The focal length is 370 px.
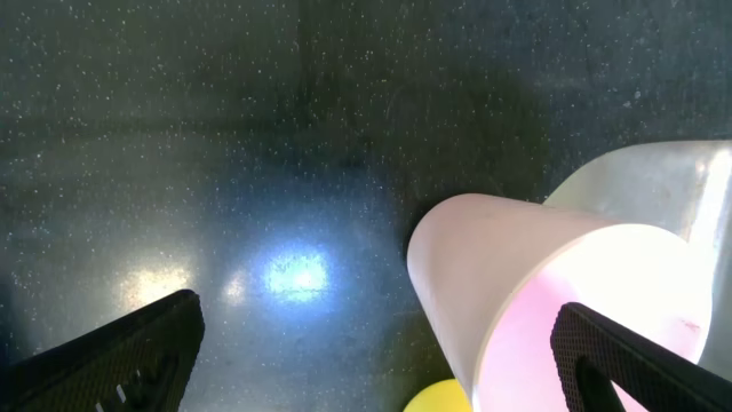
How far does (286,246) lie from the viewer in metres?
0.163

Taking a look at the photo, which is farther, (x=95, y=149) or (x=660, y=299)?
(x=95, y=149)

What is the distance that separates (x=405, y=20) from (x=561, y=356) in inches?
5.25

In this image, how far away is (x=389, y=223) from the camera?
173mm

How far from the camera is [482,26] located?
159 millimetres

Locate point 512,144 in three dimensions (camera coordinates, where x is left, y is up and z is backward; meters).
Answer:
(-0.075, 0.030, -0.179)

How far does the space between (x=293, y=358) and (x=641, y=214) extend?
0.197 metres

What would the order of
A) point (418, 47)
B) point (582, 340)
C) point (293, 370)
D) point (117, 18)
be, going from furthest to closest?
point (293, 370) > point (418, 47) > point (117, 18) > point (582, 340)

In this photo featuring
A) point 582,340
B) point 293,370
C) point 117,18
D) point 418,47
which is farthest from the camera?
point 293,370

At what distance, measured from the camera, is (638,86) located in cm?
18.6

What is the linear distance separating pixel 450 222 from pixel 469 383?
0.210 feet

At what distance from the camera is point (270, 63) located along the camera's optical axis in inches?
5.72

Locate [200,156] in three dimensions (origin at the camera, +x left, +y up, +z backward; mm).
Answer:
(62, 20, -147)

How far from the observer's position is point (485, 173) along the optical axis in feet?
0.587

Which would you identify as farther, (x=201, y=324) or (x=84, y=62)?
(x=84, y=62)

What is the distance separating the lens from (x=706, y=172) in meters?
0.203

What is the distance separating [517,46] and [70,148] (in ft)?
0.615

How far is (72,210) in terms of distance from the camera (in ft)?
0.459

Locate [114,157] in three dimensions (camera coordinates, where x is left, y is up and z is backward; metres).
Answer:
(0.092, 0.019, -0.140)

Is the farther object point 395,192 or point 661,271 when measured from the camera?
point 395,192

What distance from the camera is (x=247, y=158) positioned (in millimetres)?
151

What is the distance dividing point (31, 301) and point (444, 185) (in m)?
0.177

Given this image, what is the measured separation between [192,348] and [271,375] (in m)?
0.094
